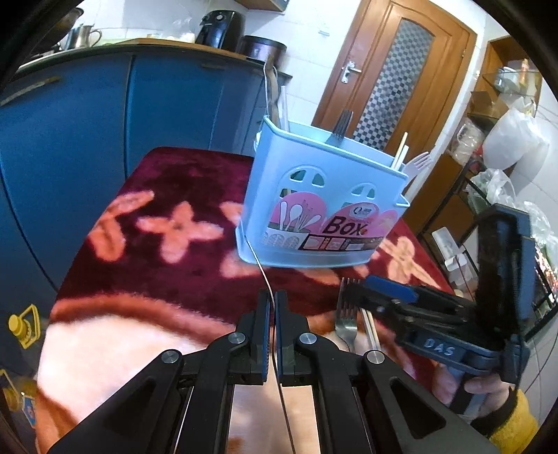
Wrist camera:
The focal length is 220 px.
**Question:** How far from the camera would you say point x=281, y=189 is? [centimetres] A rough figure will do.
**Answer:** Roughly 17 cm.

**Question:** What distance separates point x=381, y=313 from the camera? [centimetres] A rough figure will do.
**Answer:** Roughly 14 cm.

**Question:** how far away is point x=139, y=367 from the camera in this shot
[centimetres] A rough figure will do.
**Answer:** Roughly 11 cm.

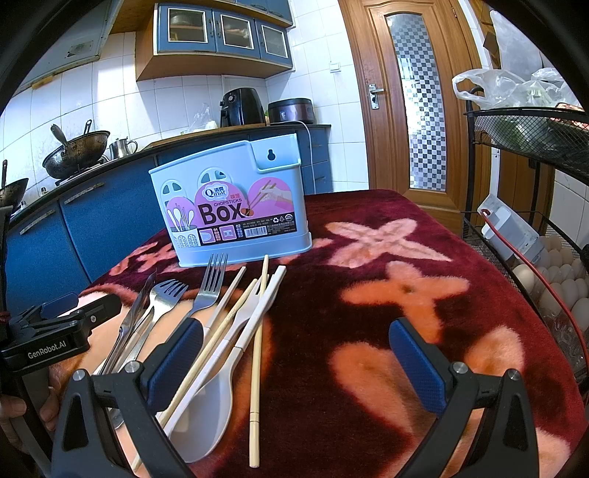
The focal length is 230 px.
**Question:** How far from the camera would you say point x=186, y=204 is? [centimetres] A rough figure will do.
**Answer:** Roughly 24 cm.

**Question:** What distance separates point x=324, y=97 from the camera? [centimetres] A rough figure will do.
**Answer:** Roughly 134 cm.

**Question:** how far away is point x=109, y=195 from the camera in this shot
[centimetres] A rough figure will do.
**Answer:** Roughly 52 cm.

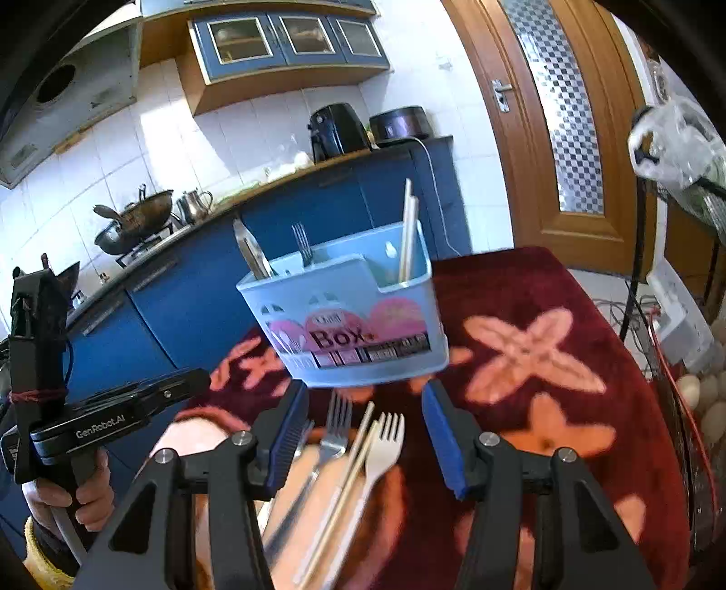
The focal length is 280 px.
**Question:** How far from the camera would you say point x=297, y=274 is? [centimetres] A rough figure will do.
**Answer:** Roughly 24 cm.

**Question:** What distance separates point x=595, y=302 from the camera? [centimetres] A rough figure will do.
**Answer:** Roughly 96 cm.

**Question:** how far away is point x=347, y=526 from the camera in this shot
[centimetres] A rough figure will do.
**Answer:** Roughly 16 cm.

